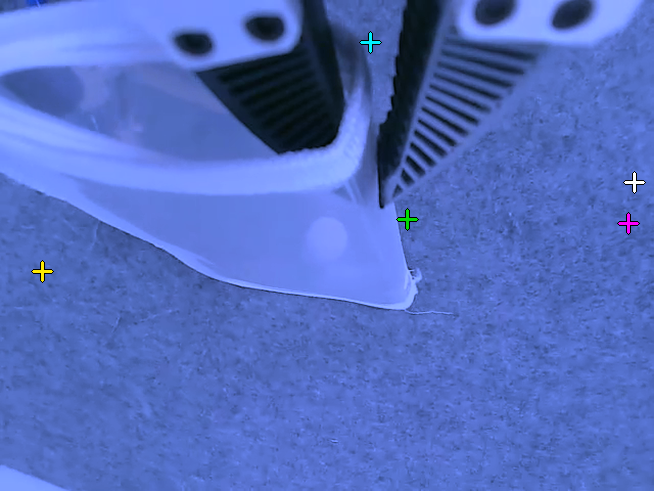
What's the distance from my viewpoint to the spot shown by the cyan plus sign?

It's roughly 29.1 centimetres from the lens.

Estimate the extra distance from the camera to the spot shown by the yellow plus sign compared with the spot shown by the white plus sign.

The spot shown by the yellow plus sign is farther by 7.2 centimetres.

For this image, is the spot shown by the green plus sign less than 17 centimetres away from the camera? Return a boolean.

False

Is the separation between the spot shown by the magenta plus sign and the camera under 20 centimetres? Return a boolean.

False

